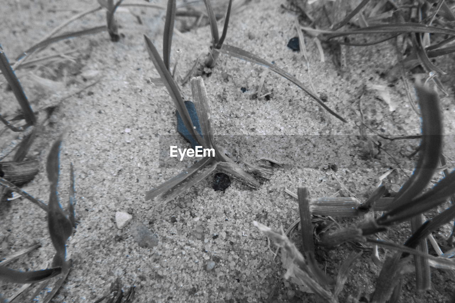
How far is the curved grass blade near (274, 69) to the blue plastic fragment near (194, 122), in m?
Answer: Roughly 0.029 metres in a straight line.
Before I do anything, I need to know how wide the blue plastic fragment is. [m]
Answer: Roughly 0.007 metres.
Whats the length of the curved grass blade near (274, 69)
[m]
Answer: It measures roughly 0.044 metres.
